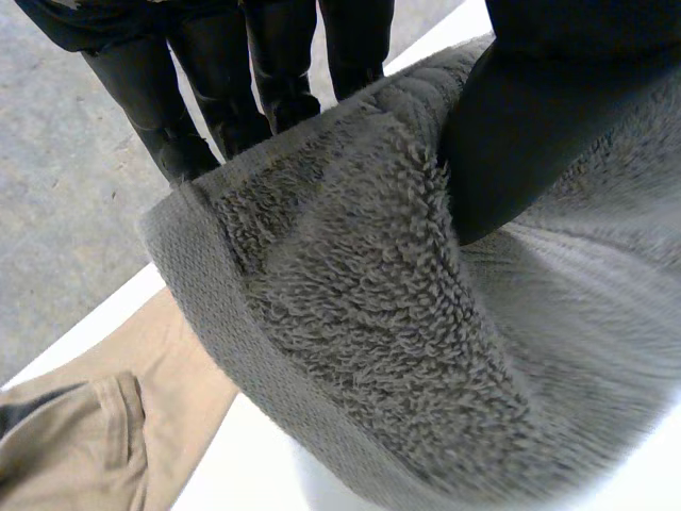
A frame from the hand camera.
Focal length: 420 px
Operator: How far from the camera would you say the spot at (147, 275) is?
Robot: 22.4 inches.
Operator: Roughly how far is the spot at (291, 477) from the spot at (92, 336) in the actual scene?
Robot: 16.9 inches.
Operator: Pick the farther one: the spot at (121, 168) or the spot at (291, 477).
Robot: The spot at (121, 168).
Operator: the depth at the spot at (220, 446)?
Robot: 9.1 inches.
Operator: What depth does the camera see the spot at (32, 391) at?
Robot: 13.7 inches.
